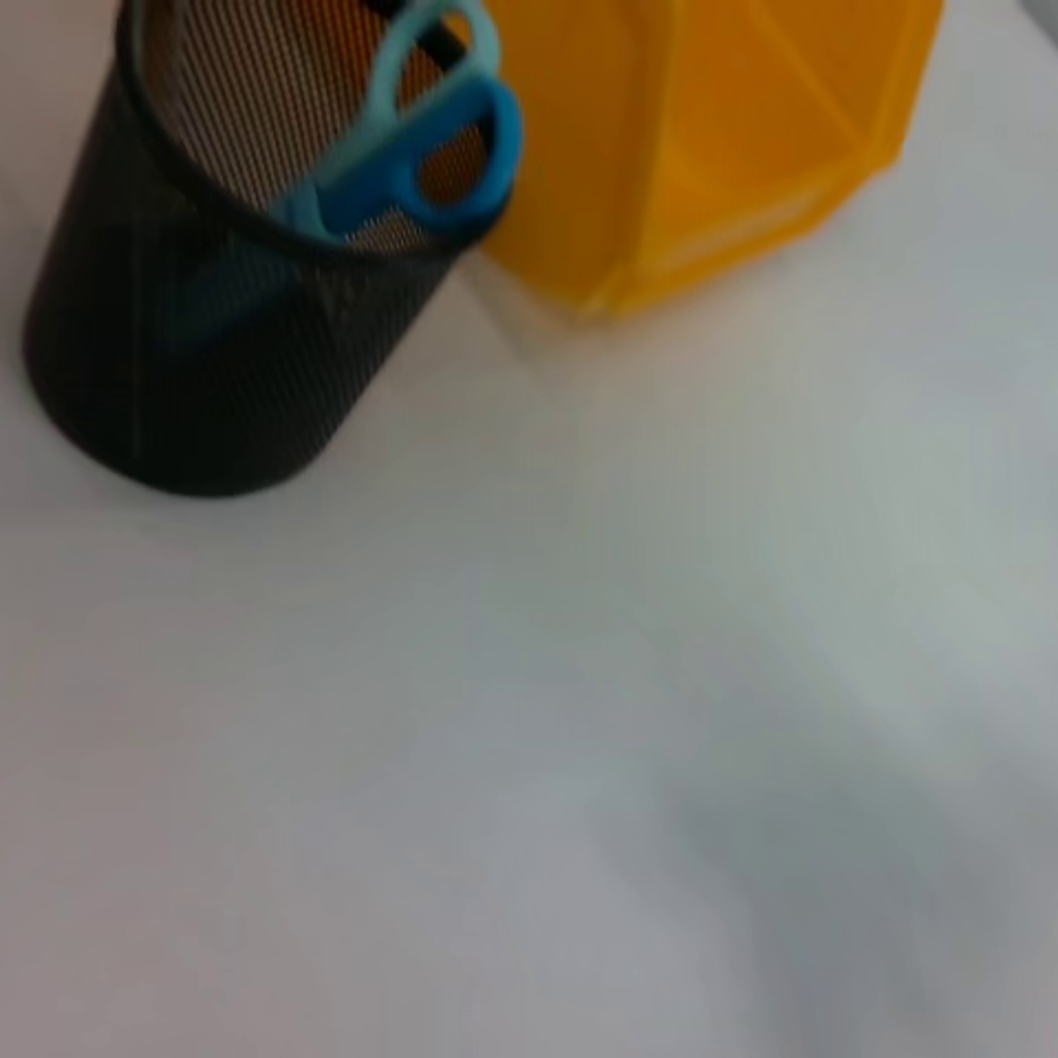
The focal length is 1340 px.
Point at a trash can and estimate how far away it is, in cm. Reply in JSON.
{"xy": [688, 133], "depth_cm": 48.1}
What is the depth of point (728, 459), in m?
0.438
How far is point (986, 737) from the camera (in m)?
0.441
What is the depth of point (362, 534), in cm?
35.3
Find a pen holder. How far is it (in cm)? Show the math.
Pixel: (192, 331)
Edges: (74, 183), (432, 293)
Apparent size = √((432 − 74)² + (293 − 183)²) = 375 px
Actual size ≈ 7.5 cm
Depth = focal length × actual size ÷ apparent size = 1340 × 7.5 ÷ 375 = 26.8 cm
